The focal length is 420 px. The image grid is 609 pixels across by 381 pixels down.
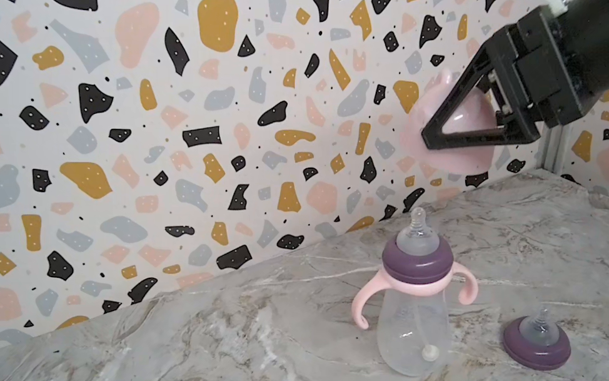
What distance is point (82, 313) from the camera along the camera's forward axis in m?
0.592

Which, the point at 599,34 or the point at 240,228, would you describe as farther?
the point at 240,228

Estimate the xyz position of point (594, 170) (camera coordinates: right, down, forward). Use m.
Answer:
(0.541, -0.029, 0.797)

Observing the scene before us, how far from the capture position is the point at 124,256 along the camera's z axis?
0.592 metres

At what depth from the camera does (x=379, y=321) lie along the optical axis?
0.493 m

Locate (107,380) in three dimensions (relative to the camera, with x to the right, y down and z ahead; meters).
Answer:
(-0.239, 0.216, 0.480)

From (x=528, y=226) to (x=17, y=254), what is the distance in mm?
756

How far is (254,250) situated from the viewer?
26.82 inches

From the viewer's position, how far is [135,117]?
546mm

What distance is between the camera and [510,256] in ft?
2.038

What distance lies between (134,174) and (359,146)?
35.0cm

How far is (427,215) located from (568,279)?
242mm

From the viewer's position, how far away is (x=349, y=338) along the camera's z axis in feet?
1.659

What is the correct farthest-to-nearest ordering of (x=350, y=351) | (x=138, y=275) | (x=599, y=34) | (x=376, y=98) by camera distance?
(x=376, y=98) → (x=138, y=275) → (x=350, y=351) → (x=599, y=34)

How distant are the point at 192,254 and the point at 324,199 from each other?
0.758ft

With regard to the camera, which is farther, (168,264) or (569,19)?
(168,264)

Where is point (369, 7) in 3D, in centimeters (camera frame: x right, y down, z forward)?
(9.0, -23.3, 62.7)

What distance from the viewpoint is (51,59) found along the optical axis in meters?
0.494

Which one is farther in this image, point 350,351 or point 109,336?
point 109,336

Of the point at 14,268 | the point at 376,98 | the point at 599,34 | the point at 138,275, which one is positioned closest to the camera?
the point at 599,34

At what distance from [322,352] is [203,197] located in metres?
0.273

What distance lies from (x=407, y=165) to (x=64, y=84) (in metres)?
0.533

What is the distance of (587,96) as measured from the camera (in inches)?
10.34
